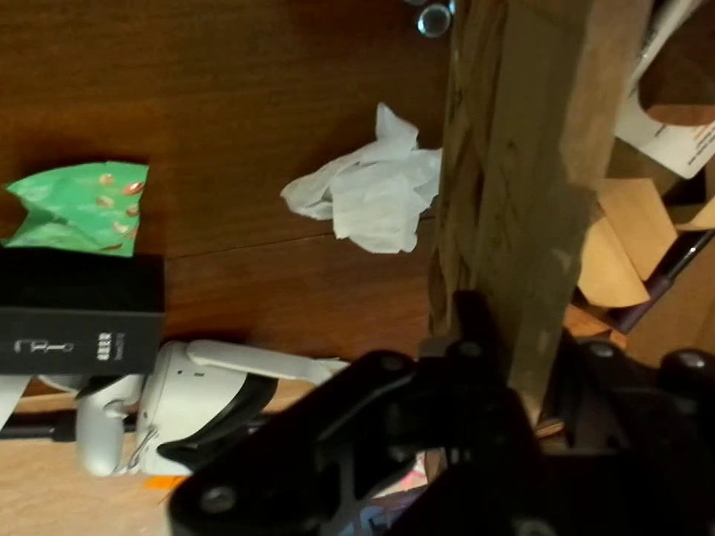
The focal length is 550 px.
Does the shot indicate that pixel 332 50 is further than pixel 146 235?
No

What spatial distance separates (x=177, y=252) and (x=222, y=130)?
0.433 feet

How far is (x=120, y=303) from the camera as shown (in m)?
0.433

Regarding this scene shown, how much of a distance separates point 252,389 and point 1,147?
0.961ft

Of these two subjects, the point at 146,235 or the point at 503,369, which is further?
the point at 146,235

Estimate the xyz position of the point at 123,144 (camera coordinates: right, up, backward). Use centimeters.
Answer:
(-16.2, 8.6, -39.3)

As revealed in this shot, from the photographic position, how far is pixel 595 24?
0.084 meters

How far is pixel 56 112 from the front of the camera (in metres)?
0.367

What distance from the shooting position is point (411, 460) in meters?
0.123

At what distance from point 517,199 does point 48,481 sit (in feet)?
2.721

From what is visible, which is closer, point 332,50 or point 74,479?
point 332,50

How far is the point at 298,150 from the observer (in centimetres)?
42.6

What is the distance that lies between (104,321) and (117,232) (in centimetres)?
6.9

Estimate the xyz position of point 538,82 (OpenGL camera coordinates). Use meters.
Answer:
(0.036, 0.037, -0.106)

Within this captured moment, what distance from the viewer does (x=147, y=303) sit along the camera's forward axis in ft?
1.447

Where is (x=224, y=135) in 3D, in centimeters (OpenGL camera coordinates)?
(-9.6, 9.6, -40.4)

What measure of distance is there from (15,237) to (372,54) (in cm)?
28.1

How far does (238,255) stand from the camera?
1.644 ft

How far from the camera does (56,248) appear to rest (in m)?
0.424

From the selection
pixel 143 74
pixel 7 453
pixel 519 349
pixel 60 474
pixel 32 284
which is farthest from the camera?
pixel 60 474

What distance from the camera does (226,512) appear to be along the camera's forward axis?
8.1cm

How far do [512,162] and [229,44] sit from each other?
28.4 cm

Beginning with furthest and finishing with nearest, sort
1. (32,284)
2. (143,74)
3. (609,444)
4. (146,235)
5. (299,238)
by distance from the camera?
(299,238)
(146,235)
(32,284)
(143,74)
(609,444)
